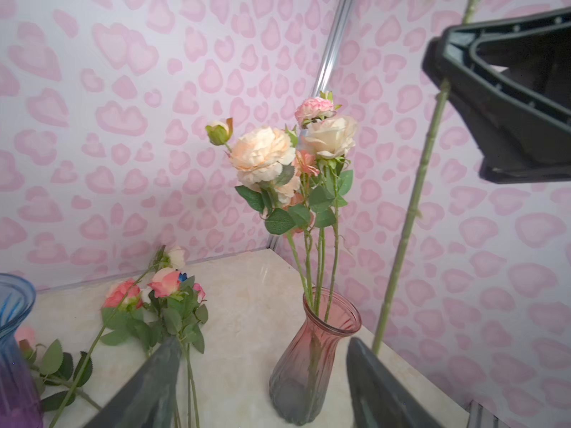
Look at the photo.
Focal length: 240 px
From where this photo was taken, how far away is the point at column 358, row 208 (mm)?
828 millimetres
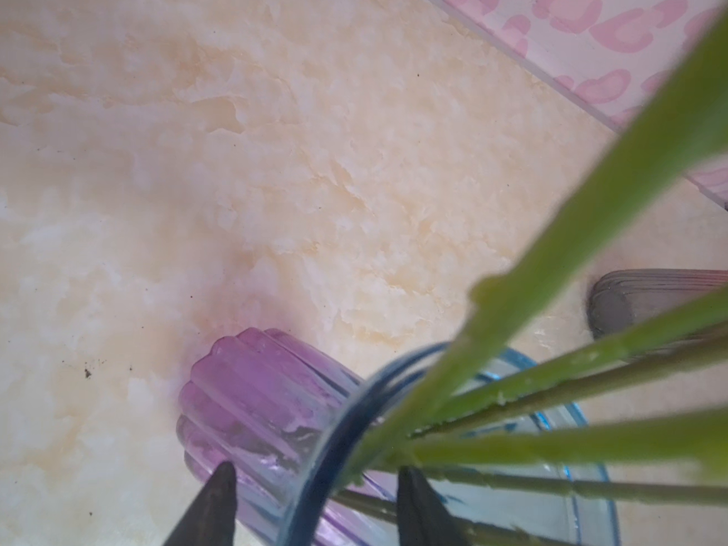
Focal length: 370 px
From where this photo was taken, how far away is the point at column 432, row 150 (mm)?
398 millimetres
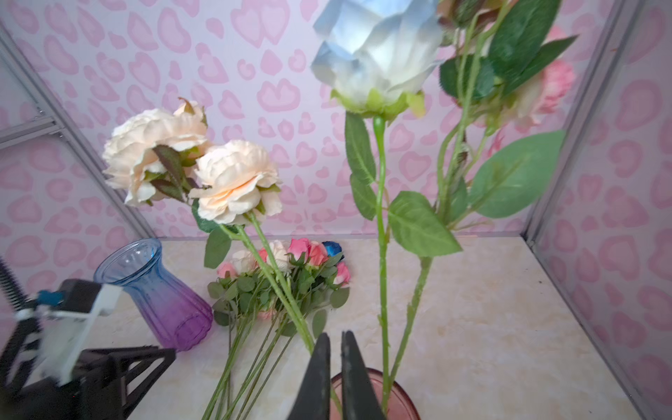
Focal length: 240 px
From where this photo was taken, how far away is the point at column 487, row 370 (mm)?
393 millimetres
